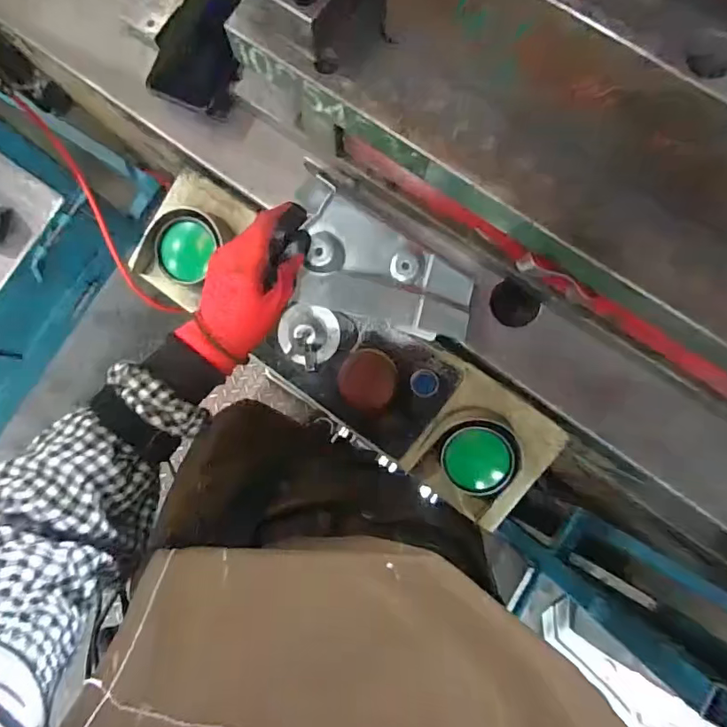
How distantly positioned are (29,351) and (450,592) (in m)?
0.945

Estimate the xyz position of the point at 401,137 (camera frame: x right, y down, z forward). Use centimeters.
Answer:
(2.8, -17.9, 38.3)

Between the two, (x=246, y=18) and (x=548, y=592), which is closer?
(x=246, y=18)

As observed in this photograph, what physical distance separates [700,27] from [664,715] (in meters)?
0.981

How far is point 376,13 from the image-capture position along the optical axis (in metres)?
0.367

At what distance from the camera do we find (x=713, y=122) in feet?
1.080

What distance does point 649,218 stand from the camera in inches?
14.52

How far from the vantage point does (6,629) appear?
232mm

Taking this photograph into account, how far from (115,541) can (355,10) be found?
16.74 inches

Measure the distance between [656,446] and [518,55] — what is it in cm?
41.9

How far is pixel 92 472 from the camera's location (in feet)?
1.027

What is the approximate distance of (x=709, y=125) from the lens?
0.331 m

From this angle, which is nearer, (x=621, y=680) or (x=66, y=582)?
(x=66, y=582)

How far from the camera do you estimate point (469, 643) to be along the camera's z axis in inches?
9.27

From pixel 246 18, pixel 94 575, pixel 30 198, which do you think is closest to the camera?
pixel 94 575

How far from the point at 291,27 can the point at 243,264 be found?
19.4 cm

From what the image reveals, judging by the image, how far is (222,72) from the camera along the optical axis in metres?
0.495

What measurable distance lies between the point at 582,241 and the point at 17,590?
1.402 feet

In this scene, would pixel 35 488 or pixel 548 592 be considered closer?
pixel 35 488

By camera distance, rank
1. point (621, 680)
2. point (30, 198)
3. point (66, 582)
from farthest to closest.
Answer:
point (30, 198)
point (621, 680)
point (66, 582)

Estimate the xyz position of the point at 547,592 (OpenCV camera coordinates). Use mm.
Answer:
(318, 400, 923)

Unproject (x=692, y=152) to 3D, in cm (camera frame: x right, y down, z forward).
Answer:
(21.8, -14.3, 34.2)

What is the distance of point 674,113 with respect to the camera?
333 millimetres
